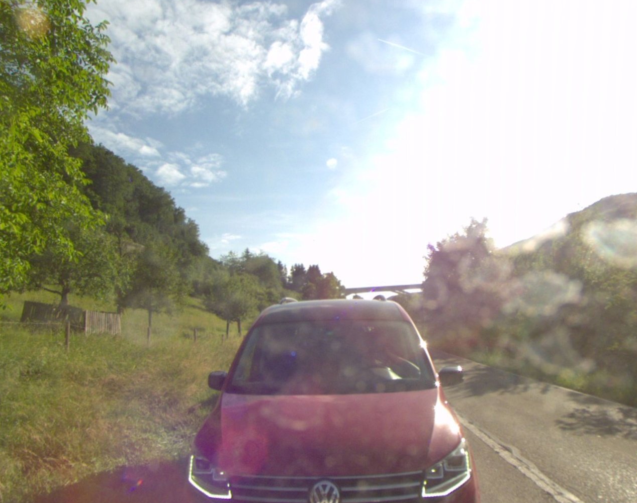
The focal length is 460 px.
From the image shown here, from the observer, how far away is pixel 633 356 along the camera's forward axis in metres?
11.3

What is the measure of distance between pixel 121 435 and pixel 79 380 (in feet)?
8.90

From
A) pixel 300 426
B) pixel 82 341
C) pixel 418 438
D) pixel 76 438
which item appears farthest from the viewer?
pixel 82 341

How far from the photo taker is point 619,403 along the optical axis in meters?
7.97

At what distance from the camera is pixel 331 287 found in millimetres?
65728

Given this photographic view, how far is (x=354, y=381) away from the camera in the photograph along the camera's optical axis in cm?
420

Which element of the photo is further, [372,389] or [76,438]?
[76,438]

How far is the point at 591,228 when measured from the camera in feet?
72.2

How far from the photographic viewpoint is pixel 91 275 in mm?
16995

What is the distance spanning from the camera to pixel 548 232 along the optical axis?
2288 cm

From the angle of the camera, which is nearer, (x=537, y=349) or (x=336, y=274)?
(x=537, y=349)

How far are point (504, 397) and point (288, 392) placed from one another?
7.01 m

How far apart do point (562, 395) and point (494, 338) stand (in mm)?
14860

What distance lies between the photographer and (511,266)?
28.1 m

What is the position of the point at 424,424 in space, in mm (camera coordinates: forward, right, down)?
(2736, 669, 1094)

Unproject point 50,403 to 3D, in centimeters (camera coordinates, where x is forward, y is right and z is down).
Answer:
(700, -424, 242)

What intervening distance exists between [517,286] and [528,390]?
17.2 meters

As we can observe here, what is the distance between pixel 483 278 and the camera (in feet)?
77.8

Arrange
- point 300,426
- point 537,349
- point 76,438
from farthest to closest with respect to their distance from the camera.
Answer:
1. point 537,349
2. point 76,438
3. point 300,426

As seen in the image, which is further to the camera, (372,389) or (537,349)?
(537,349)

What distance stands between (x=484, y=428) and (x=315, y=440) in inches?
202

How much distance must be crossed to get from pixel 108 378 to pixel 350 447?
23.4 ft

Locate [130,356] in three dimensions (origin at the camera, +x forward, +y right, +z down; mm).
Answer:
(11630, -4863, 2731)
